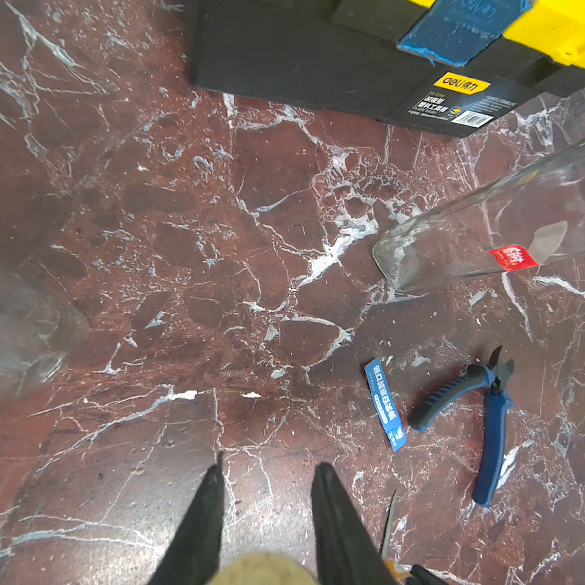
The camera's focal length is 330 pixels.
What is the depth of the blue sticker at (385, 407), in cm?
29.0
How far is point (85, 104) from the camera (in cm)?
24.7
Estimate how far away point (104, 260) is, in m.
0.238
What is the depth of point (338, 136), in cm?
33.3
